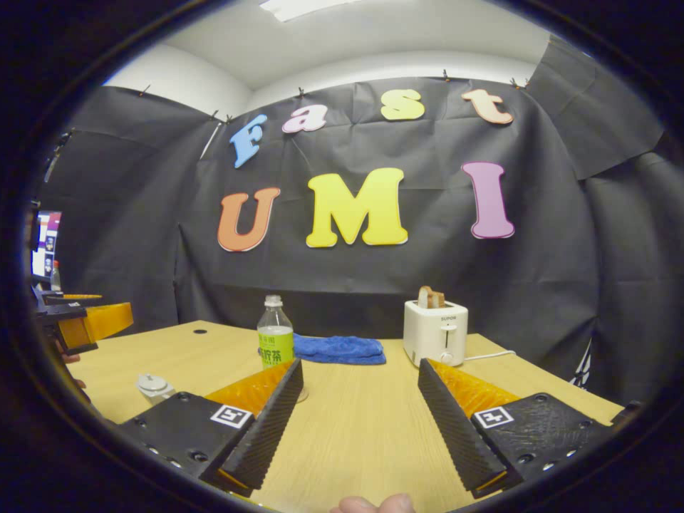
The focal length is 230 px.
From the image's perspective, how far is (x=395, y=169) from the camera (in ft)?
2.629

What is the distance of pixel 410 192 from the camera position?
772 millimetres

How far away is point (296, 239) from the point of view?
0.861 m

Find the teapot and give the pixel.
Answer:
[154, 387]

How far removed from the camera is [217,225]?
0.951 metres

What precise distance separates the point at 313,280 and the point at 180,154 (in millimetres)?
1150

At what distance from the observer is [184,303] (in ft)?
2.765

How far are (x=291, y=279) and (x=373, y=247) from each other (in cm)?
32.2

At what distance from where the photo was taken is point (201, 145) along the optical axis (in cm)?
105.8

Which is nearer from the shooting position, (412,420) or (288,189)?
(412,420)

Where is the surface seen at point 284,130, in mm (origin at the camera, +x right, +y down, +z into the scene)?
(-292, -716, 994)

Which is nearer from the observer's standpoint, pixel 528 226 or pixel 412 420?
pixel 412 420

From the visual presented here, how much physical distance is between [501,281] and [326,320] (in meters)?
0.619

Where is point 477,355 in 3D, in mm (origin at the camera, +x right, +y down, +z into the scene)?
(354, 287, 487)

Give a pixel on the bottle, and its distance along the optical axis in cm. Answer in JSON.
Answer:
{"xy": [276, 335], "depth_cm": 34.3}

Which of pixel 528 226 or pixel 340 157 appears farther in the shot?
pixel 340 157

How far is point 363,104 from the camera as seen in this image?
904mm

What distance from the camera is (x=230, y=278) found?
0.877m

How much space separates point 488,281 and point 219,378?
81.3 cm
